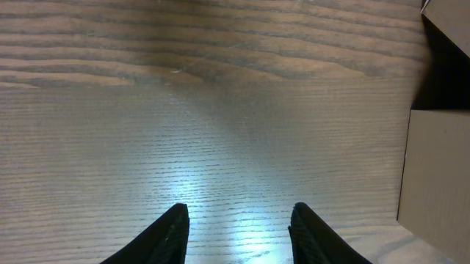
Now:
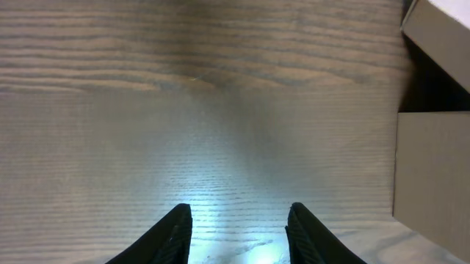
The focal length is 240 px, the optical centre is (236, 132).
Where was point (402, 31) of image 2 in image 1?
[422, 14]
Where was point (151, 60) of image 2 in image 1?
[121, 47]
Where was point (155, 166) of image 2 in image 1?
[132, 176]
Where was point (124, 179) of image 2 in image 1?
[95, 192]
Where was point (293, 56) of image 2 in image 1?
[296, 44]
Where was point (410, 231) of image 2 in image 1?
[412, 235]
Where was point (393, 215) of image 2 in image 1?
[397, 219]
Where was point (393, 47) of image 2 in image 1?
[412, 33]
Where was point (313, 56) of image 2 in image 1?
[320, 43]
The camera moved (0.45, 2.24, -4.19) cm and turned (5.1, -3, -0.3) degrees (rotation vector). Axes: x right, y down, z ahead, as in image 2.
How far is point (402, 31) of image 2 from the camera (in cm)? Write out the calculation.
In image 1: (422, 14)
Lens distortion: small
With the camera's turn undone = (422, 14) rotated by (-5.1, 3, 0.3) degrees = (436, 36)
Disparity in x = 436 - 402 = 34 px
Pixels from centre = 436 - 236 = 200 px
Depth = (focal length * move right - pixels from centre * move ahead) / disparity = (240 * 0.45 - 200 * (-4.19)) / 34 = (108 - (-838)) / 34 = 946 / 34 = 27.8 cm
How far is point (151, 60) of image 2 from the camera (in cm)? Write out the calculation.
In image 1: (121, 47)
Lens distortion: small
With the camera's turn undone = (121, 47) rotated by (-5.1, 3, 0.3) degrees = (139, 71)
Disparity in x = 139 - 151 = -12 px
Pixels from centre = 139 - 236 = -97 px
Depth = (focal length * move right - pixels from centre * move ahead) / disparity = (240 * 0.45 - (-97) * (-4.19)) / (-12) = (108 - 406.43) / (-12) = -298.43 / (-12) = 24.9 cm
